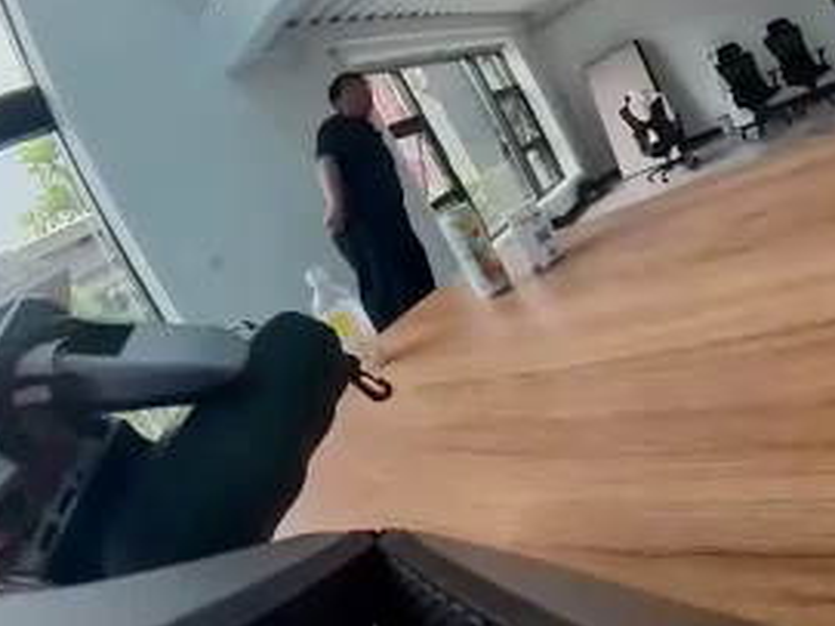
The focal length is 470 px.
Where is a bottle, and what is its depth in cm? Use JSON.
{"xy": [343, 309], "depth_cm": 66.3}
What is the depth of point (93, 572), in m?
0.155
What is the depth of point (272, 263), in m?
2.799
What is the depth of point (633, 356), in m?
0.327
